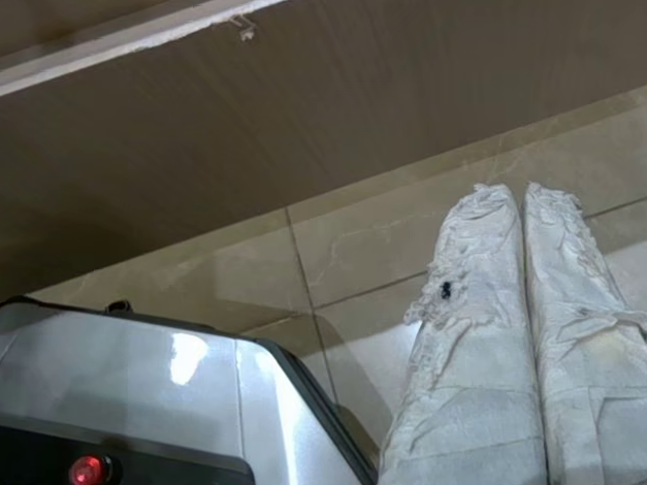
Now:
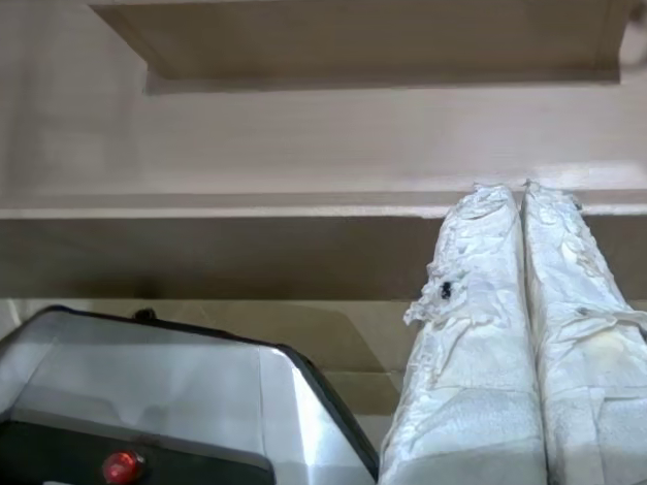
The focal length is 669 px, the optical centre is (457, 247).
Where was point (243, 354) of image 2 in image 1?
[217, 348]
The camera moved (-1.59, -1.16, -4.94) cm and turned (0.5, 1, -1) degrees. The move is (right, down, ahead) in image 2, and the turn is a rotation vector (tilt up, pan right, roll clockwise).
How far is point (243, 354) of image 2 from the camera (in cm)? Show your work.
Match in image 1: (217, 348)
Lens distortion: small
With the camera's turn undone = (217, 348) rotated by (-0.5, -1, 1) degrees = (202, 350)
Shift in x = 202 − 243 = -41 px
Pixels from centre = 202 − 457 = -255 px
Depth = (focal length × move right − pixels from centre × move ahead) ÷ shift = (669 × (-1.59) − (-255) × (-4.94)) ÷ (-41) = (-1063.71 − 1259.7) ÷ (-41) = -2323.41 ÷ (-41) = 56.7 cm
